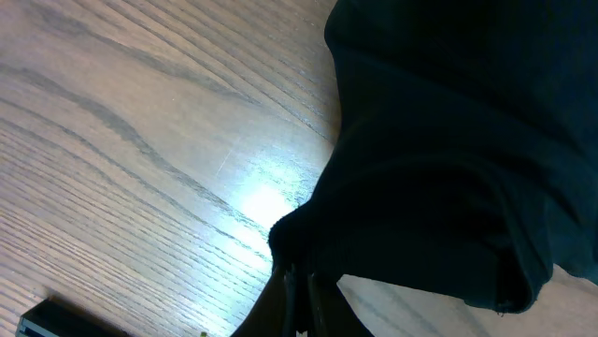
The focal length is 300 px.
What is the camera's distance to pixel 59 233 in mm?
216

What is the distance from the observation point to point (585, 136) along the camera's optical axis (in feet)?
0.559

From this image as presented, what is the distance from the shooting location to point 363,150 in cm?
18.7

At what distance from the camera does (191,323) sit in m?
0.219

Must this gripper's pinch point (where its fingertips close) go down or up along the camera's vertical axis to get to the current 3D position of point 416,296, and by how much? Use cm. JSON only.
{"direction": "down", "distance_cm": 4.9}

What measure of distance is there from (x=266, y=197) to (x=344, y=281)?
7.5 centimetres

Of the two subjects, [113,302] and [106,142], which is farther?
[113,302]

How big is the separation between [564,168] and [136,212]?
0.884 ft

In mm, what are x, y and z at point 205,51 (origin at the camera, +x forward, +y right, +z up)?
(178, -57, 69)

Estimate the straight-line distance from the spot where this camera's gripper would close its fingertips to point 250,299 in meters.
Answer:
0.132

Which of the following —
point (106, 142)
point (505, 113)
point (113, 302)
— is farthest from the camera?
point (113, 302)

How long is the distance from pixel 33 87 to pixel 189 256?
5.87 inches

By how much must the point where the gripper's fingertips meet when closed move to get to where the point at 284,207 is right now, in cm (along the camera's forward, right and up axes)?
(9.8, -1.0, 0.9)

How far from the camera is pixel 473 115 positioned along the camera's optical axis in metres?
0.177

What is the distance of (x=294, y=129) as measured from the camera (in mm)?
183

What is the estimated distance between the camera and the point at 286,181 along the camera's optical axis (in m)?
0.190

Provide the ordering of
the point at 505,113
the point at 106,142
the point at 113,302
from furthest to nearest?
the point at 113,302
the point at 106,142
the point at 505,113

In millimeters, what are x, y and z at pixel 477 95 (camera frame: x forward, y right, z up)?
(174, 102, 42)

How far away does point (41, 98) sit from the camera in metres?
0.196

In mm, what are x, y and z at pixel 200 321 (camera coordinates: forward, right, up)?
(218, -73, -110)

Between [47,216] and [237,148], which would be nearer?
[237,148]

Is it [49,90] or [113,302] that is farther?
[113,302]

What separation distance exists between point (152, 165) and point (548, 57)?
24.3 cm

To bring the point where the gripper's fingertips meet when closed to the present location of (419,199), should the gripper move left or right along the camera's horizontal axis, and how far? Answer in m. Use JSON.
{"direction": "right", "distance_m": 0.075}

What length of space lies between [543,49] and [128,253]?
0.947ft

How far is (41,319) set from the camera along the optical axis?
215 millimetres
